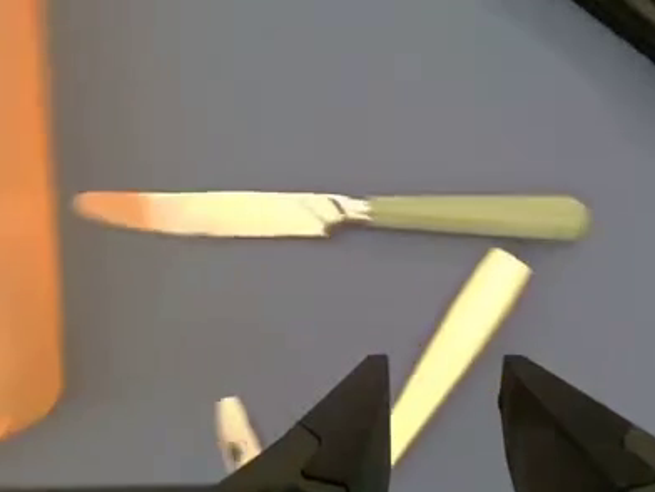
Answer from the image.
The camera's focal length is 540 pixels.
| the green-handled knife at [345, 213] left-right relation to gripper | left |
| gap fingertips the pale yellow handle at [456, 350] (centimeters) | 11.8 |
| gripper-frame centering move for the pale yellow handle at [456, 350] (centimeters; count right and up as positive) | 1.7, -4.4 |
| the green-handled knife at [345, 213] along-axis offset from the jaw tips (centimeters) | 13.7 |
